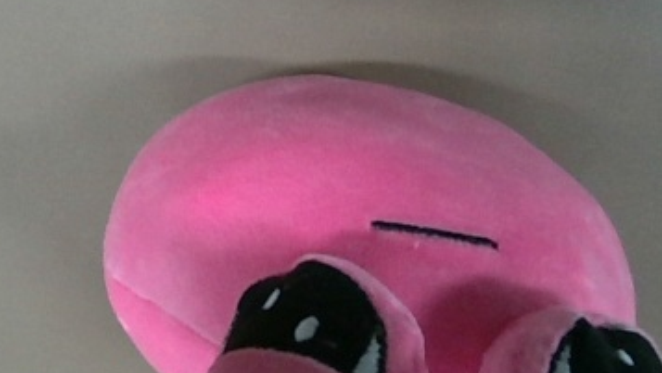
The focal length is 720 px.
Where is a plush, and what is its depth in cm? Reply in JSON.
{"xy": [343, 260], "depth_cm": 17.6}
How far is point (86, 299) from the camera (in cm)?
33.4
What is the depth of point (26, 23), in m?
0.289
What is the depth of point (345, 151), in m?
0.207
